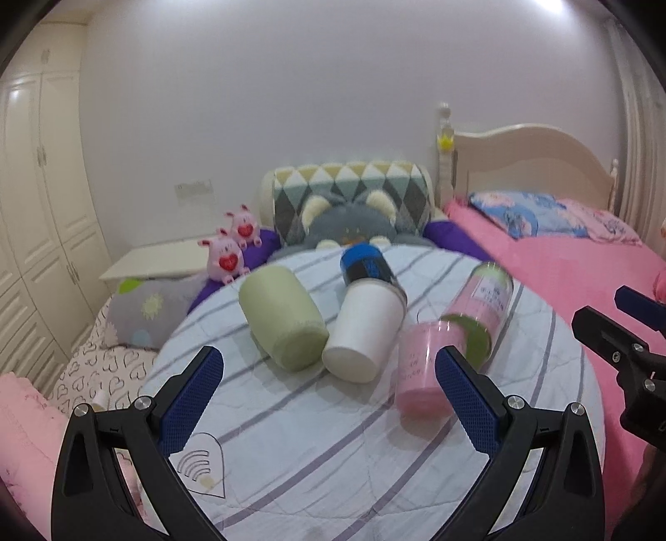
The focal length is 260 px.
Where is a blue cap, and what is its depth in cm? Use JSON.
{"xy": [356, 254], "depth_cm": 33.6}
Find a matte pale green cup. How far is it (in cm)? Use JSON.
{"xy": [281, 318], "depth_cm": 23.5}
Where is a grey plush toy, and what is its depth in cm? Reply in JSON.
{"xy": [349, 220], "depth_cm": 90.1}
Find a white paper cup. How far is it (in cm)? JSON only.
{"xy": [366, 333], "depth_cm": 21.8}
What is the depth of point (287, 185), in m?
1.024
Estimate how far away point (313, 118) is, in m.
1.011
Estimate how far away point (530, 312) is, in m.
0.270
